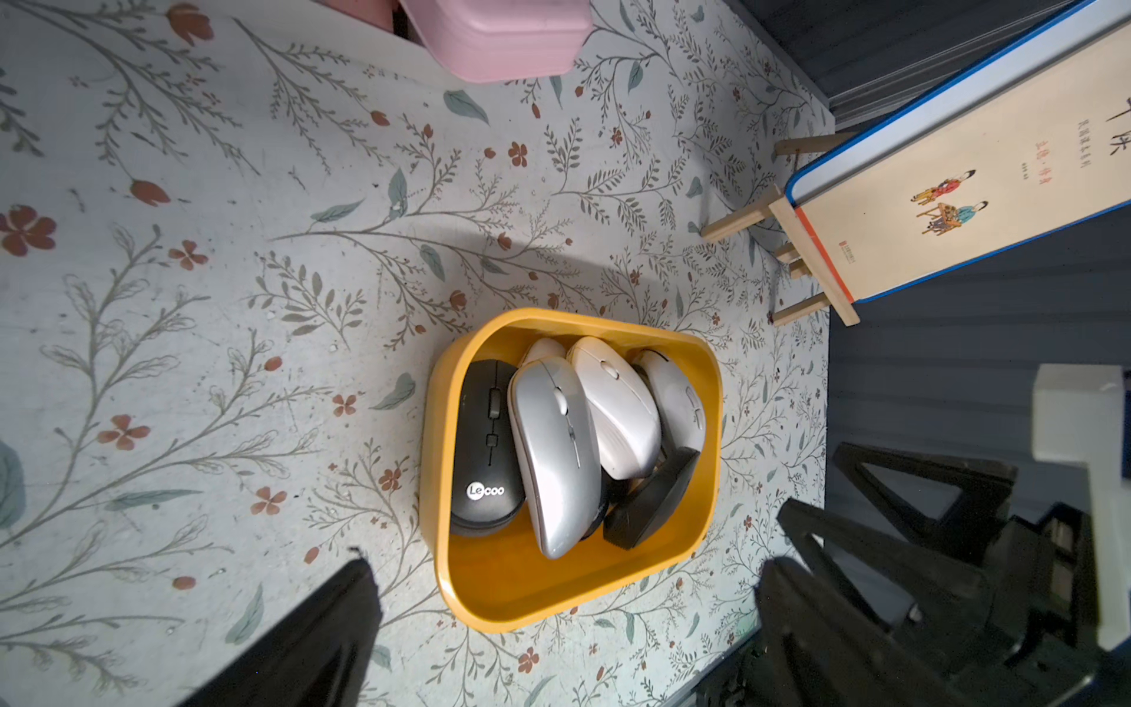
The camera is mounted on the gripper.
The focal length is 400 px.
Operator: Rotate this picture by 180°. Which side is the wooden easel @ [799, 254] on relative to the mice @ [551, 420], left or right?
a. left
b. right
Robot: a
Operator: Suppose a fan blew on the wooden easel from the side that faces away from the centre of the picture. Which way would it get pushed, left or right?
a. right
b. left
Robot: b
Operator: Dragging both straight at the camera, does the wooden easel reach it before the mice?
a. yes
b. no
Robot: b
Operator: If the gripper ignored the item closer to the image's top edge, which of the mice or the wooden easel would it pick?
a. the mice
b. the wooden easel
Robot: a
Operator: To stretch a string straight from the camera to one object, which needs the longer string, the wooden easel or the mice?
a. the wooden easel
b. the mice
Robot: a
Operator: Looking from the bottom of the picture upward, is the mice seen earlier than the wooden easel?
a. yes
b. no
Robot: a
